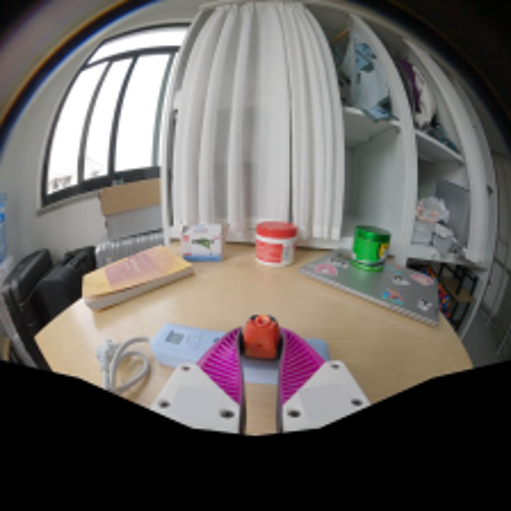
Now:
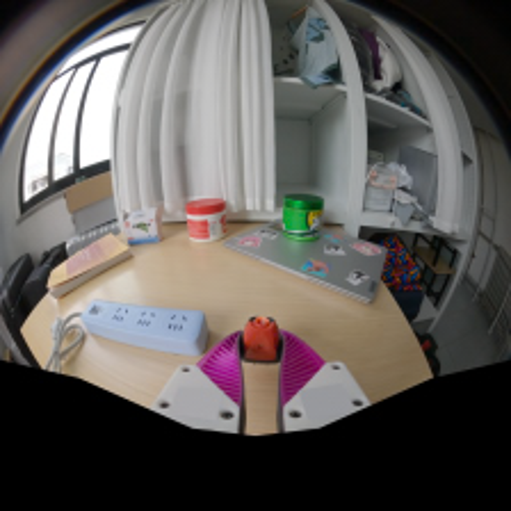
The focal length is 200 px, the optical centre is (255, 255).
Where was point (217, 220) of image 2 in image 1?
[291, 245]
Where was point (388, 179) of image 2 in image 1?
[431, 213]
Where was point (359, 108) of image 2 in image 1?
[410, 144]
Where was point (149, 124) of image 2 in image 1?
[214, 134]
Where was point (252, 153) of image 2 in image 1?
[323, 181]
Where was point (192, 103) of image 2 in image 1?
[260, 120]
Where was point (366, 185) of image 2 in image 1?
[414, 219]
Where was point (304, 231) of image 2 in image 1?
[374, 262]
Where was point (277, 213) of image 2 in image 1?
[340, 242]
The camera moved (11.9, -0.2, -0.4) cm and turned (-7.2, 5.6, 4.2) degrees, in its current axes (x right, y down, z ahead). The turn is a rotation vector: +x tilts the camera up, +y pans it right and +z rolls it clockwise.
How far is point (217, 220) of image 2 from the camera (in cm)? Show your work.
In image 1: (291, 245)
Lens distortion: small
With the camera's turn undone = (291, 245) rotated by (7.2, -5.6, -4.2) degrees = (270, 218)
Parallax in x = 270 − 217 = 53 px
Pixels from centre = 270 − 255 = 15 px
Depth = (focal length × move right − pixels from centre × move ahead) / parallax = (200 × 11.9 − 15 × (-0.4)) / 53 = (2380 − (-6)) / 53 = 2386 / 53 = 45.0 cm
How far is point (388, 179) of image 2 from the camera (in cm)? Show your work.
In image 1: (431, 213)
Lens distortion: too large to triangulate
Depth ≈ 50.2 cm
